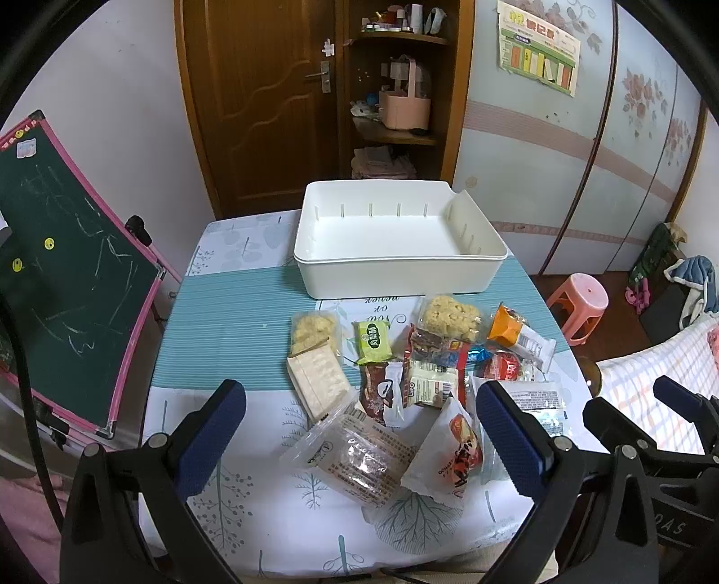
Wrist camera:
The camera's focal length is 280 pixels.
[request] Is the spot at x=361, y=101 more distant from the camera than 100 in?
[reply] No
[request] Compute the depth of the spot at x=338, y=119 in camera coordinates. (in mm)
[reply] 1257 mm, roughly.
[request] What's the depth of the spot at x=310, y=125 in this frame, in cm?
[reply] I'd say 128.1 cm.
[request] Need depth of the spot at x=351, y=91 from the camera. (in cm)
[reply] The spot at x=351, y=91 sits about 113.3 cm away.
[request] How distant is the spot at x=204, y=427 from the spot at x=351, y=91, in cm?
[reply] 156.8 cm or so.
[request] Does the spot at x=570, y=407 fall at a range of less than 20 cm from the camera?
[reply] No
